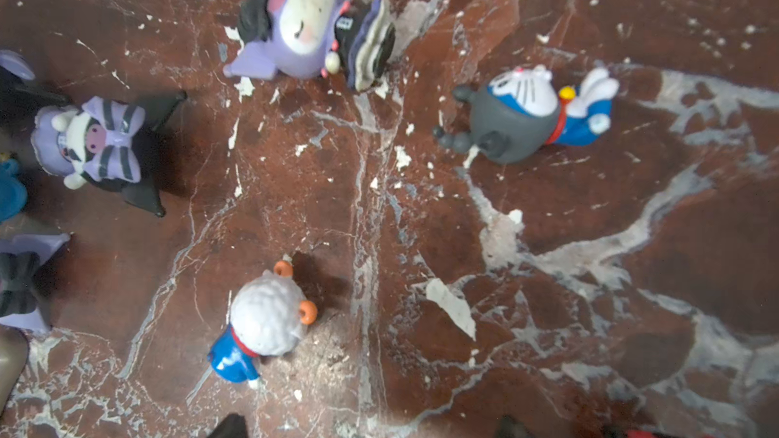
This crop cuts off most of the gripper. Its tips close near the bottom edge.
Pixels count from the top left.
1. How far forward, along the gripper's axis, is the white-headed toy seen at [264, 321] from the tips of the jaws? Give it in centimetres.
About 3.8 centimetres
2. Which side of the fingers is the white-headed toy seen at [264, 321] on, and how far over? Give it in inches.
Left by 1.5 inches
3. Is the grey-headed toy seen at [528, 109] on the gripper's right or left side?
Right
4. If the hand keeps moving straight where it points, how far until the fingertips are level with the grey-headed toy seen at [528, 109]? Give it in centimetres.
About 4.9 centimetres
